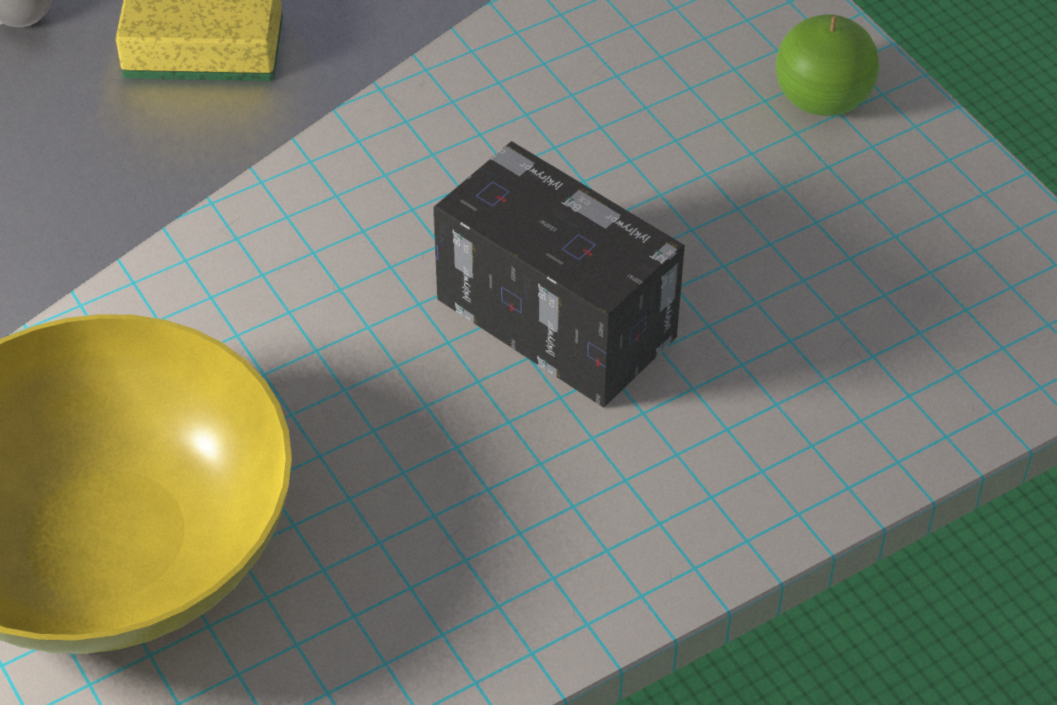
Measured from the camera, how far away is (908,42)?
2610 millimetres

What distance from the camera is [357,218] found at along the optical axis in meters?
1.290

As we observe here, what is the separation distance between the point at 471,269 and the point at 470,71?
0.207 meters

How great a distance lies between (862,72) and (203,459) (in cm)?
44.8

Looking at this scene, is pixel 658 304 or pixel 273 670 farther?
pixel 658 304

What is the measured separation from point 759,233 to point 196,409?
34.0cm

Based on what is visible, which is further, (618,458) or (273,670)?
(618,458)

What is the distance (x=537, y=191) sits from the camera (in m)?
1.197

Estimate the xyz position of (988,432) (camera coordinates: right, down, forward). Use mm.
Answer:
(245, 42, 1193)

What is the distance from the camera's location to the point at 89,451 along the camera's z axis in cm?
117.5

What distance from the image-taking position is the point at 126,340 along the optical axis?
46.04 inches

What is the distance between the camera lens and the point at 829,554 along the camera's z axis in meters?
1.143

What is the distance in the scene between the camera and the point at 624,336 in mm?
1174

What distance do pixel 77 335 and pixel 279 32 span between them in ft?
0.976

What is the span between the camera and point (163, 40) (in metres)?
1.337

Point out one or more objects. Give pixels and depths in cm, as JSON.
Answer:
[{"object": "sponge", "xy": [199, 39], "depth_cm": 133.6}]

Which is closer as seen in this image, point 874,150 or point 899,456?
point 899,456

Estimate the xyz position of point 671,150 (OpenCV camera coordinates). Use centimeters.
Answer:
(8.5, -11.9, 132.5)
